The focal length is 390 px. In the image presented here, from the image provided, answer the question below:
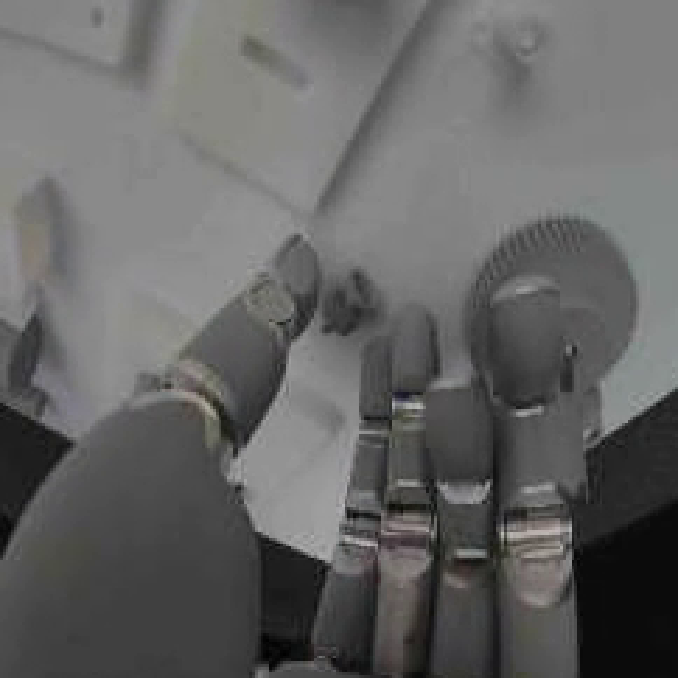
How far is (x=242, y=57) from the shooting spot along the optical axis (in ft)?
0.31

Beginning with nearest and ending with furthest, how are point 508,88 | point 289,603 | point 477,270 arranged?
point 508,88, point 477,270, point 289,603

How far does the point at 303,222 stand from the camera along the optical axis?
130mm

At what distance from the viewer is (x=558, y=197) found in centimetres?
11.2

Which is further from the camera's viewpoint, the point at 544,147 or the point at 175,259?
the point at 175,259

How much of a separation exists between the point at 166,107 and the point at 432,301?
0.10m

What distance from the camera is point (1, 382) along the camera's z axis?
0.15 metres

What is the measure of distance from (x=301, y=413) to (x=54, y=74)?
0.15 metres

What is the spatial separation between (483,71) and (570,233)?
49mm

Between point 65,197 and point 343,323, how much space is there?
117 millimetres

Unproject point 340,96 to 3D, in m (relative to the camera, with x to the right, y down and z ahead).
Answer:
(0.001, -0.053, 0.098)

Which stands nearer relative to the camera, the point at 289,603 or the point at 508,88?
the point at 508,88

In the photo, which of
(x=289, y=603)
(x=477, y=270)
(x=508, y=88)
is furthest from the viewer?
(x=289, y=603)

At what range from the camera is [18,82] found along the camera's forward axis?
10.0 centimetres

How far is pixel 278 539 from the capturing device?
10.91 inches

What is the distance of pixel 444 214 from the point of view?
4.83 inches

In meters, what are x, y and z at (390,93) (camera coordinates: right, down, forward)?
(0.016, -0.057, 0.105)

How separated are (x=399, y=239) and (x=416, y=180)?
1.8 cm

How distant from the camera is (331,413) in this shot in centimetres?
17.8

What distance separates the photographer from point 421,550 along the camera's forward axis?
89 millimetres

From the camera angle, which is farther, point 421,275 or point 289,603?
point 289,603

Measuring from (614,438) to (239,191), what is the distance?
0.664 ft

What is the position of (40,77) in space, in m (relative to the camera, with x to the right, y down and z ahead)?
(-0.098, -0.081, 0.100)
